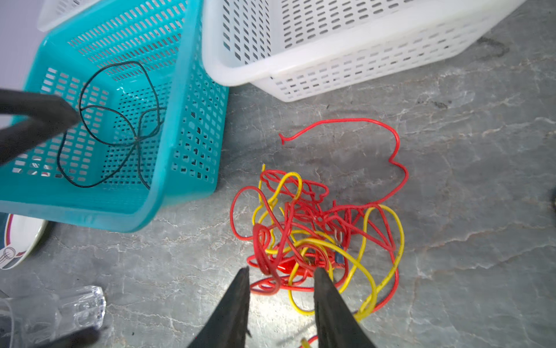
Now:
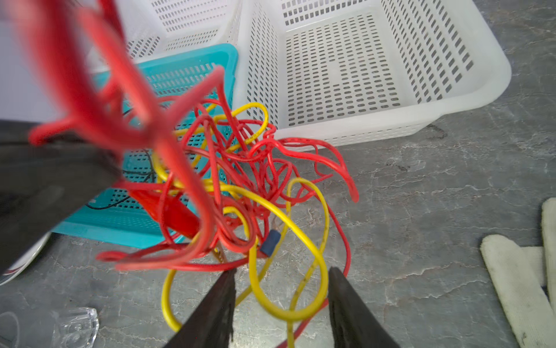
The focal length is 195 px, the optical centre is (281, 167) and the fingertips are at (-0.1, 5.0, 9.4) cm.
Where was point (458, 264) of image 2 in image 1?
[520, 225]
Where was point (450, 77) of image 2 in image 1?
out of view
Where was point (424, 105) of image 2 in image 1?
out of view
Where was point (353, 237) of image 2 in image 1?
[373, 198]
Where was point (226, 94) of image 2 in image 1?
[193, 13]
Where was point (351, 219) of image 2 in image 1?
[370, 176]
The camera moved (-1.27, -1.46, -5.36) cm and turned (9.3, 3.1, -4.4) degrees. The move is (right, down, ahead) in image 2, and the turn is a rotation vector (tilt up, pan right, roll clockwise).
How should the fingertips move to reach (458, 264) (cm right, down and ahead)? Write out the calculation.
Match in image 1: (520, 225)
Lens distortion: small
Corrected for the turn = (520, 225) rotated by (-9.3, -3.1, 4.4) degrees = (504, 275)
Shift in x = 504 - 458 = 46 px
Pixels from centre = 504 - 281 = 223 px
Depth = (focal length × move right - pixels from centre × move ahead) / shift = (195 × (-1.27) - 223 × (-5.36)) / 46 = (-247.65 - (-1195.28)) / 46 = 947.63 / 46 = 20.6 cm
Right of the camera ≈ 18.8 cm
Down from the camera ≈ 9.7 cm
From the fingertips = (right, down, depth) - fingertips = (18.8, 9.7, 20.6) - (-0.1, 5.0, 9.4) = (18.9, 4.7, 11.2) cm
Between the fingers? no
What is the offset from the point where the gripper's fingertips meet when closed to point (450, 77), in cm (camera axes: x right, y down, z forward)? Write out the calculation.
Match in image 1: out of view, so can't triangulate
Depth ≈ 21.3 cm
Right of the camera ≈ 18.6 cm
Down from the camera ≈ -9.2 cm
From the fingertips = (right, down, depth) - fingertips = (18.6, -9.2, 21.3) - (-0.1, 5.0, 9.4) = (18.7, -14.2, 11.9) cm
Between the fingers? no
